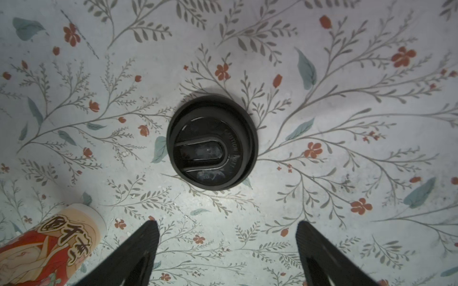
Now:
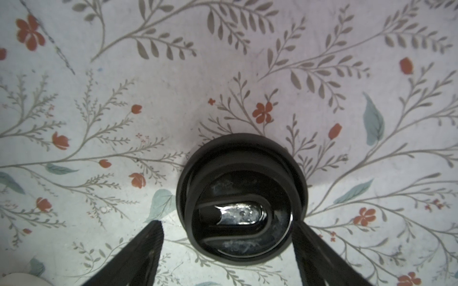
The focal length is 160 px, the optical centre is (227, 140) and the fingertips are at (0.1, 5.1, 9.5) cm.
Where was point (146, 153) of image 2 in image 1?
[147, 110]
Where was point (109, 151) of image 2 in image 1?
[123, 111]
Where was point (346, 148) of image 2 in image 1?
[288, 93]
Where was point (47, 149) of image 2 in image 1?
[86, 112]
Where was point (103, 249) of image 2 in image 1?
[127, 184]
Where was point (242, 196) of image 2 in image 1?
[205, 137]
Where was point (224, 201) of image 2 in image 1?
[193, 141]
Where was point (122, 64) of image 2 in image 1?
[126, 48]
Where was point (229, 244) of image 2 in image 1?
[202, 173]
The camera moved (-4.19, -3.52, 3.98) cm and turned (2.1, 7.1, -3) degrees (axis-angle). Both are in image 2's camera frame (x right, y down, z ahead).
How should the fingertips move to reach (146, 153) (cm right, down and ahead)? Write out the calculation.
Match in image 1: (147, 110)
Lens distortion: small, but non-square pixels can throw off triangulation
Estimated depth ≈ 11.0 cm
Right of the camera = (x − centre x) × depth ÷ focal length = (146 − 227) × 11.0 ÷ 160 = -5.6 cm
Down from the camera = (y − centre y) × depth ÷ focal length = (153 − 140) × 11.0 ÷ 160 = 0.9 cm
Offset = (right, down, depth) − fingertips = (-5.6, 0.9, 11.0) − (0.1, 5.1, 9.5) = (-5.7, -4.2, 1.5) cm
If I closed now, would that point be between the fingertips? no
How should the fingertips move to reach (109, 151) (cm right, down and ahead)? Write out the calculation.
Match in image 1: (123, 111)
Lens distortion: small, but non-square pixels can throw off triangulation
Estimated depth ≈ 11.1 cm
Right of the camera = (x − centre x) × depth ÷ focal length = (109 − 227) × 11.1 ÷ 160 = -8.2 cm
Down from the camera = (y − centre y) × depth ÷ focal length = (151 − 140) × 11.1 ÷ 160 = 0.8 cm
Offset = (right, down, depth) − fingertips = (-8.2, 0.8, 11.1) − (0.1, 5.1, 9.5) = (-8.3, -4.3, 1.6) cm
If I closed now, would that point be between the fingertips? no
